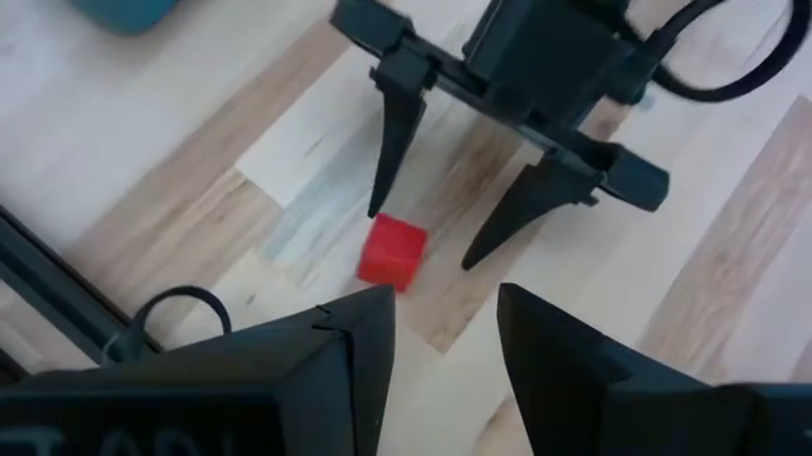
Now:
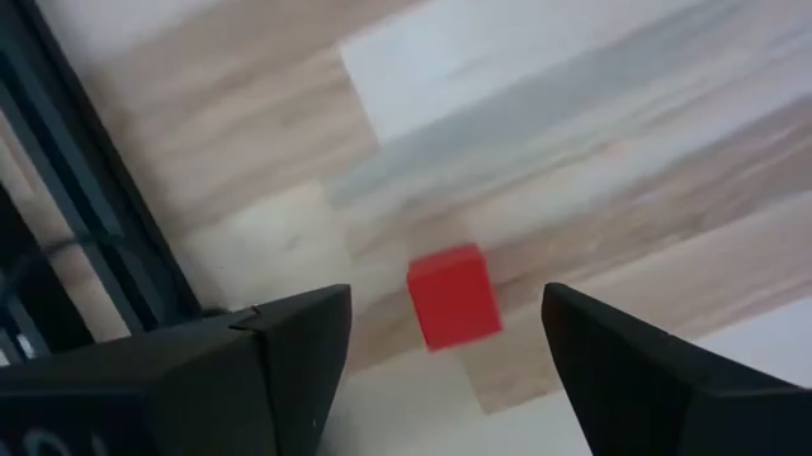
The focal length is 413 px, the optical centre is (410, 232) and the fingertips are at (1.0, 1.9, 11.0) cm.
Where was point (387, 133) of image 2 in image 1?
[285, 199]
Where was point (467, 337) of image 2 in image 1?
[404, 283]
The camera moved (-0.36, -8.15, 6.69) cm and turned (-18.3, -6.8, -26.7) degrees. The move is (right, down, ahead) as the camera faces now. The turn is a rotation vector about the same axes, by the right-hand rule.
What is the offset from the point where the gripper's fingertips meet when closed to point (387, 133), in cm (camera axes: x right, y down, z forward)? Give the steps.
Same point in image 1: (285, 199)
Lens distortion: small
Without the rotation = (285, 199) rotated by (18.3, 6.8, 26.7) degrees = (388, 18)
Shift in y = 18 - 133 = -115 px
Pixels from centre = 18 - 232 = -214 px
Depth = (focal length * move down - pixels from centre * move ahead) / shift = (413 * (-8.15) - (-214) * 6.69) / (-115) = (-3365.95 - (-1431.66)) / (-115) = -1934.29 / (-115) = 16.8 cm
Right of the camera = (x - centre x) * depth / focal length = (387 - 410) * 16.8 / 413 = -0.9 cm
Down from the camera = (y - centre y) * depth / focal length = (133 - 232) * 16.8 / 413 = -4.0 cm
From the fingertips = (right, down, depth) - fingertips = (-0.9, -4.0, 16.8) - (1.0, 1.9, 11.0) = (-1.9, -5.9, 5.8) cm
Is that point where the fingertips would close? no
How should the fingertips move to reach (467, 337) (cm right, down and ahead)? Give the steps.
Same point in image 1: (404, 283)
Lens distortion: small
Without the rotation = (404, 283) rotated by (18.3, 6.8, 26.7) degrees = (460, 158)
Shift in y = 158 - 337 = -179 px
Pixels from centre = 158 - 232 = -74 px
Depth = (focal length * move down - pixels from centre * move ahead) / shift = (413 * (-8.15) - (-74) * 6.69) / (-179) = (-3365.95 - (-495.06)) / (-179) = -2870.89 / (-179) = 16.0 cm
Right of the camera = (x - centre x) * depth / focal length = (467 - 410) * 16.0 / 413 = 2.2 cm
Down from the camera = (y - centre y) * depth / focal length = (337 - 232) * 16.0 / 413 = 4.1 cm
From the fingertips = (right, down, depth) - fingertips = (2.2, 4.1, 16.0) - (1.0, 1.9, 11.0) = (1.2, 2.2, 5.0) cm
Is that point where the fingertips would close? no
